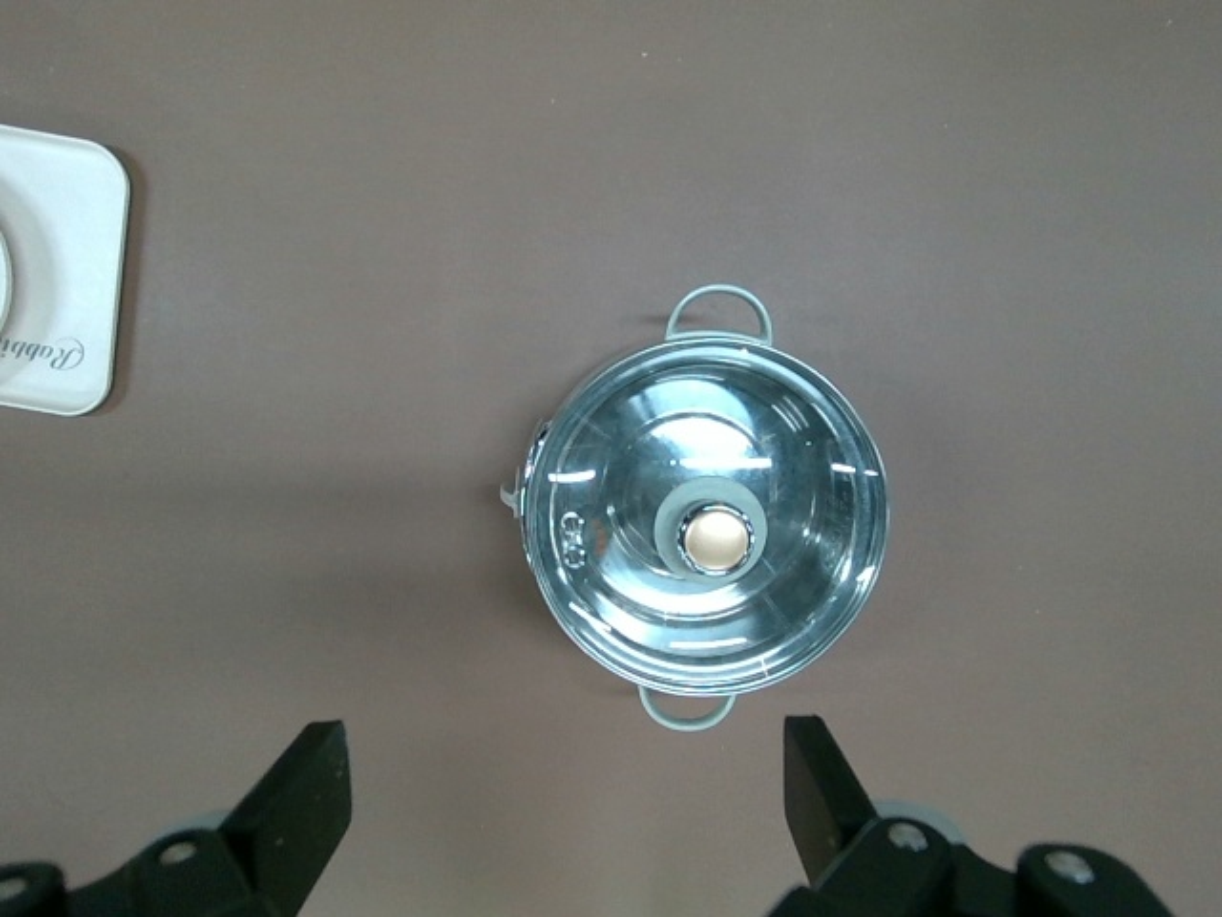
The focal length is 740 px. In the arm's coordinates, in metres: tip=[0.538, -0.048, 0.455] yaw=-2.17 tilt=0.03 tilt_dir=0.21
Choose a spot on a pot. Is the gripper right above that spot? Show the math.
Pot: pixel (697, 497)
Going straight down, the gripper lands at: (607, 487)
Error right in the picture ~ 0.058 m
Error up in the picture ~ 0.008 m
Picture right, in the arm's axes = (cos(yaw), sin(yaw)) = (cos(-2.17), sin(-2.17)) = (-0.564, -0.826)
Picture up, in the arm's axes = (-sin(yaw), cos(yaw)) = (0.826, -0.564)
Move = error right * picture right + error up * picture up = 0.058 * (-0.564, -0.826) + 0.008 * (0.826, -0.564) = (-0.026, -0.052) m
Target = tip + move = (0.538, -0.048) + (-0.026, -0.052) = (0.512, -0.100) m
Length of the move = sqrt((-0.026)**2 + (-0.052)**2) = 0.058 m
Lined up (within 0.02 m)? 0.058 >= 0.02, so no
